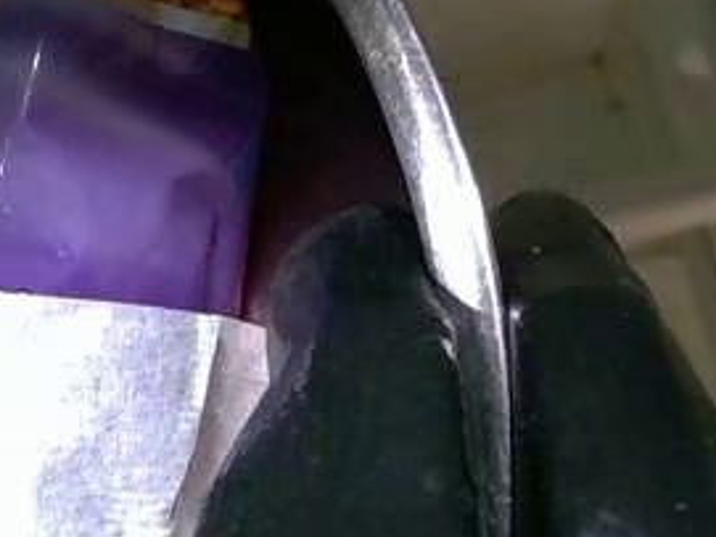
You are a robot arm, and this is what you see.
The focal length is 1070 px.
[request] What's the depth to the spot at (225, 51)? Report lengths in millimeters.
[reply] 125
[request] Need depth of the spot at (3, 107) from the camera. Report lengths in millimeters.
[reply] 112
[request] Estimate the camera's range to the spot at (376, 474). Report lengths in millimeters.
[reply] 62
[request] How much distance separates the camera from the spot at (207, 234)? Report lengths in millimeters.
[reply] 117
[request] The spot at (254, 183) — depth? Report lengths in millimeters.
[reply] 125
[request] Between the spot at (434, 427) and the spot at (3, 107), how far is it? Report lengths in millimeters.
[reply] 69
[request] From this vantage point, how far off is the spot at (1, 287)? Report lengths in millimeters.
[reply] 110
